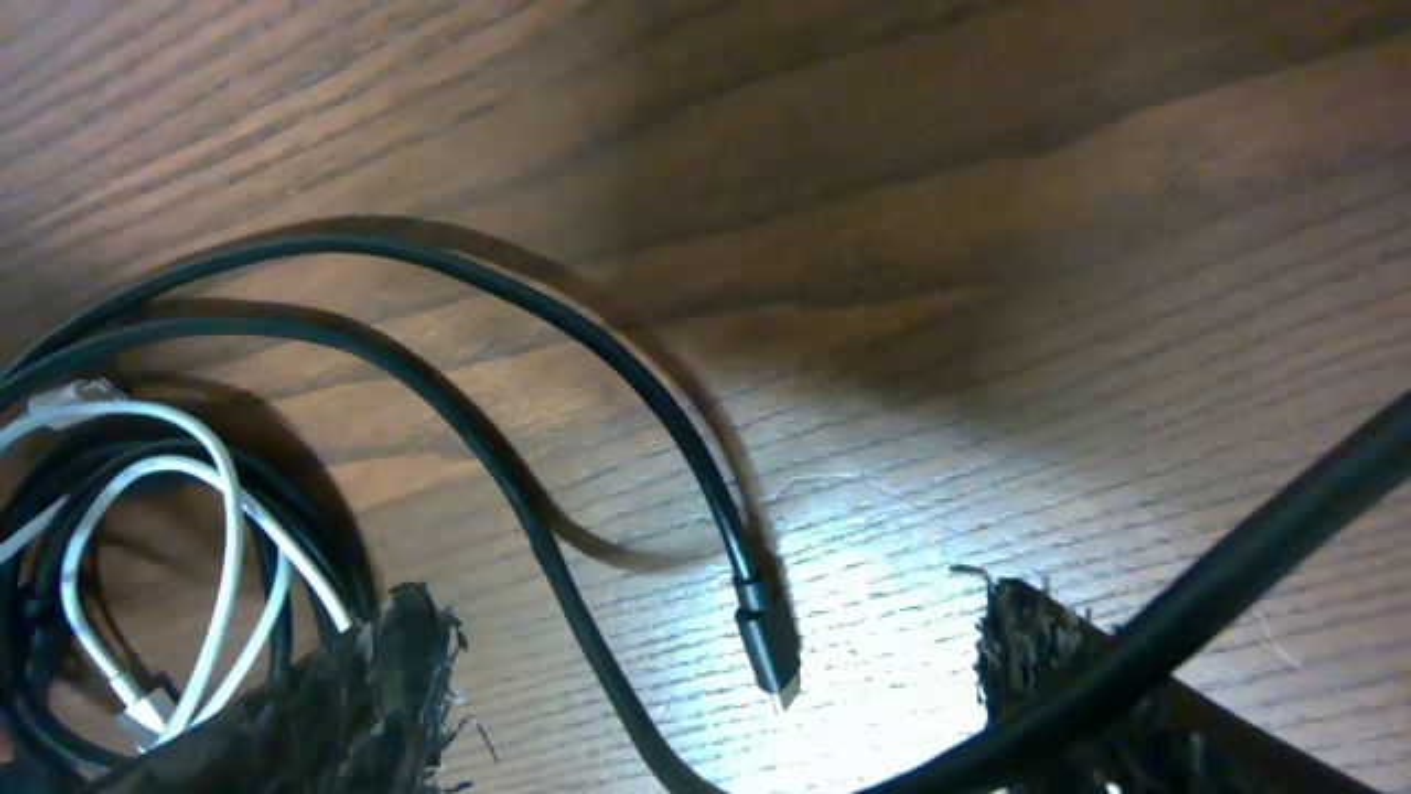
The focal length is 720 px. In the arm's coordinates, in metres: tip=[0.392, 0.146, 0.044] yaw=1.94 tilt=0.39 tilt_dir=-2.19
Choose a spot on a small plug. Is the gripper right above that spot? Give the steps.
Small plug: at (761, 616)
Going straight down, the gripper lands at: (753, 545)
Offset right in the image ~ 0.002 m
Offset up in the image ~ -0.014 m
Image right, in the arm's axes = (cos(yaw), sin(yaw)) = (cos(1.94), sin(1.94)) = (-0.361, 0.933)
Image up, in the arm's axes = (-sin(yaw), cos(yaw)) = (-0.933, -0.361)
Move = offset right * image right + offset up * image up = 0.002 * (-0.361, 0.933) + (-0.014) * (-0.933, -0.361) = (0.012, 0.007) m
New position = tip + move = (0.392, 0.146) + (0.012, 0.007) = (0.404, 0.153) m
Distance to move = sqrt(0.012**2 + 0.007**2) = 0.014 m
Lined up (within 0.02 m)? 0.014 < 0.02, so yes
